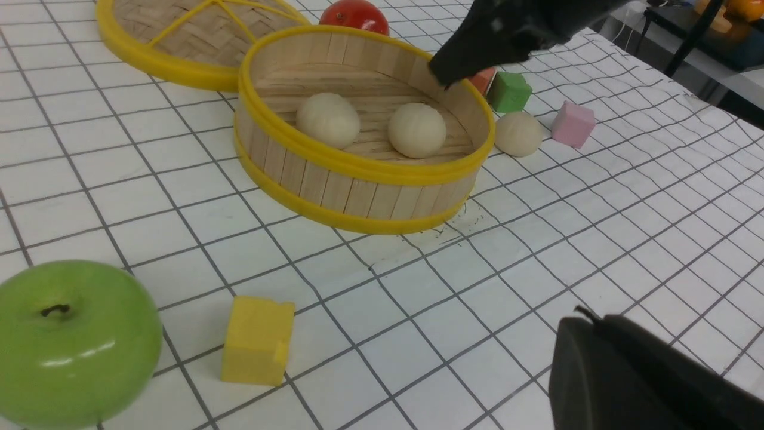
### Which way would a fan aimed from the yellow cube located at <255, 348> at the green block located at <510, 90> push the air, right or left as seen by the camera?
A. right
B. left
A

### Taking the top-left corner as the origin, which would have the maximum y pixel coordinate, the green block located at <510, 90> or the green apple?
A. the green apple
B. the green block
A

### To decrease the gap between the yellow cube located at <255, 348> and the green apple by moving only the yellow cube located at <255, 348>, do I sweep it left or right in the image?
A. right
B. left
B

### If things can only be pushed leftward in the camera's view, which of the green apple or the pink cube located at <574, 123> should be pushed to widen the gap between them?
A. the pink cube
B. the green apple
B

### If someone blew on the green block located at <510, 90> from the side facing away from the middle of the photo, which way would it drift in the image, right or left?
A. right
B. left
B

